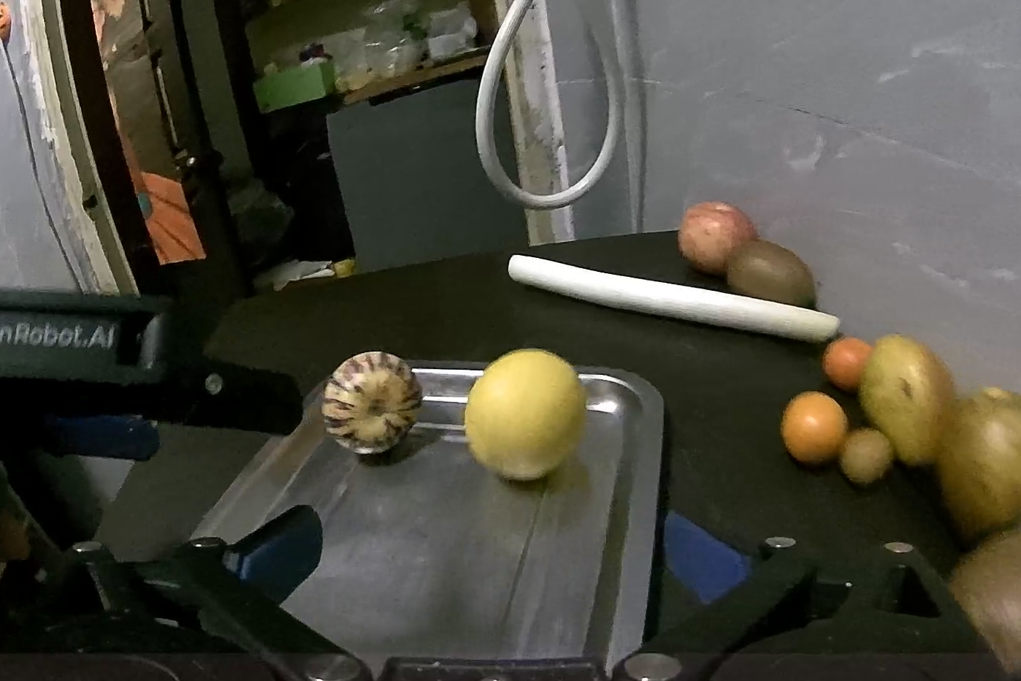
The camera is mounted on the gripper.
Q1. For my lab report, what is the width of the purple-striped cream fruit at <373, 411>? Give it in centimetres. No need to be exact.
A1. About 5 cm across.

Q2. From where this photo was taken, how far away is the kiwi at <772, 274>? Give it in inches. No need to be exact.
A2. 13 in.

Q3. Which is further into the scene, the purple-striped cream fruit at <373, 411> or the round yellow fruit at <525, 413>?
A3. The purple-striped cream fruit, it's more distant.

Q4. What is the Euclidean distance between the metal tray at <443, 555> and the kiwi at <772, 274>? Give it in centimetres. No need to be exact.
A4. Roughly 27 cm in a straight line.

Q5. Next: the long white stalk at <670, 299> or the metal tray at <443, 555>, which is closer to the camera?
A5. The metal tray is nearer the lens.

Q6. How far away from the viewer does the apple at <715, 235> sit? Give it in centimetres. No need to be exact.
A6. The camera is 38 cm from the apple at <715, 235>.

